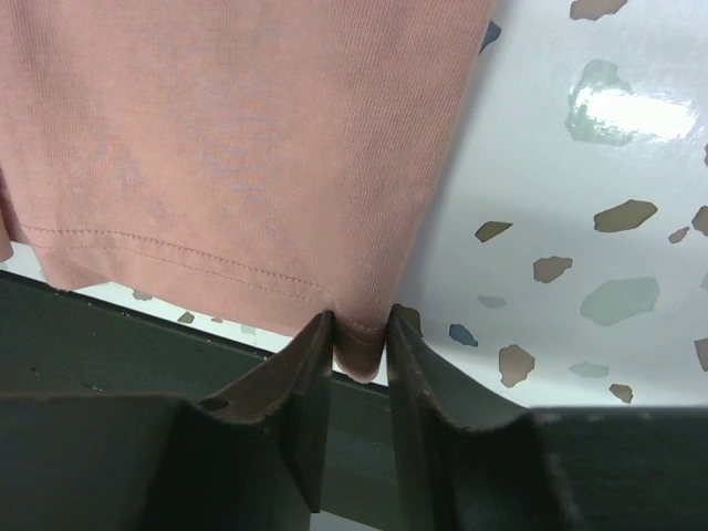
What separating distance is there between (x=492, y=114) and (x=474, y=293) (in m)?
0.055

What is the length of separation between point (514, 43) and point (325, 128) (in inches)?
1.91

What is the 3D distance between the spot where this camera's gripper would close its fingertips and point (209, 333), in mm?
70

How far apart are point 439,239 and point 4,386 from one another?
280 mm

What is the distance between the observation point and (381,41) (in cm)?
9.7

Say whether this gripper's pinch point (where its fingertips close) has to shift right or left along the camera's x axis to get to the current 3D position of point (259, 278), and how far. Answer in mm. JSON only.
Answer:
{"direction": "left", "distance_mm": 34}

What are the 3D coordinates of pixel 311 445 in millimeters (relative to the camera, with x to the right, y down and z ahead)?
(-11, 37, 92)

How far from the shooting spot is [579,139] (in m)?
0.101

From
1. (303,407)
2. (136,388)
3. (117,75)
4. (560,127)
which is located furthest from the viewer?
(136,388)

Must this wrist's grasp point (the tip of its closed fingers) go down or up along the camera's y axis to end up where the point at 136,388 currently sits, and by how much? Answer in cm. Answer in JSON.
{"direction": "down", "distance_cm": 4.1}

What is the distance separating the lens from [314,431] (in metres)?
0.098

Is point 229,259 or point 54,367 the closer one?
point 229,259

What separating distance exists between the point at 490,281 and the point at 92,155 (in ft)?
0.435

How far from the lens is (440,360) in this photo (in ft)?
0.331

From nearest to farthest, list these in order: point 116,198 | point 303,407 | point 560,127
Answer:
point 303,407 < point 560,127 < point 116,198

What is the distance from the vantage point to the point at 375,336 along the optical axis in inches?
5.63

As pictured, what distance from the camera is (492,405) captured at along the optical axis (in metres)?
0.073

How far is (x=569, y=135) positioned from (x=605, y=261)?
38mm

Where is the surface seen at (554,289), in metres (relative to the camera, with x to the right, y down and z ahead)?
(0.056, 0.005, 0.126)

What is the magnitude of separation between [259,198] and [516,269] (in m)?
0.079

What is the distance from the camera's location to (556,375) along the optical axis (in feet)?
0.478

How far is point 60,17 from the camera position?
115mm

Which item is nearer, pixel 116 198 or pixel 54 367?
pixel 116 198

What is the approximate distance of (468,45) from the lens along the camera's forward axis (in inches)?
3.66

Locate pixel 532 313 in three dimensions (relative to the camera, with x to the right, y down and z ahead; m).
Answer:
(0.052, 0.013, 0.133)

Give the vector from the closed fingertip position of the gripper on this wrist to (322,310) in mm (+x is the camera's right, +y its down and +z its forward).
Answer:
(-12, -5, -1)
